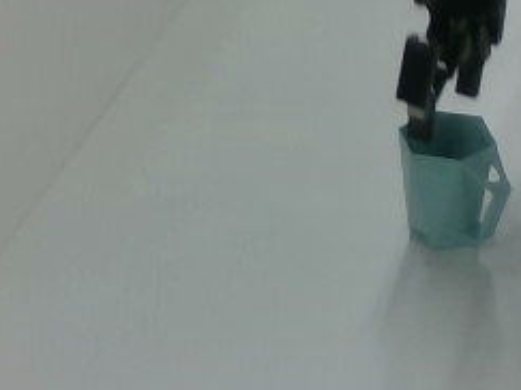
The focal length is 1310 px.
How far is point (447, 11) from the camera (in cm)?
106.7
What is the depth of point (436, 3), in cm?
106.9
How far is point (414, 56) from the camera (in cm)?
106.9
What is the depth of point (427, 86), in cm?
107.5
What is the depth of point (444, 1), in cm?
106.3
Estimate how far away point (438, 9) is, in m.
1.070
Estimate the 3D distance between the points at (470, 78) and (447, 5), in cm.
13.1
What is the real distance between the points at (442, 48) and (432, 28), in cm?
2.1
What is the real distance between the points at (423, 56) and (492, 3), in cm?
7.1
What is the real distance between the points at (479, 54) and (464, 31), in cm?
8.0
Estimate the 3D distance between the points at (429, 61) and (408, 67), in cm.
2.1
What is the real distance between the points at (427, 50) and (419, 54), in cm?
0.9
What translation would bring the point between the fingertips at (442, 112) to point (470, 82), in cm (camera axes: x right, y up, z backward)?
2.9, 2.9, -2.0
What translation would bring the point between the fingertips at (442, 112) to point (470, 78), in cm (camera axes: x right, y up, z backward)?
2.8, 3.3, -1.8
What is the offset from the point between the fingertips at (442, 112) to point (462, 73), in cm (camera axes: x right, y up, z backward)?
2.1, 3.7, -2.1
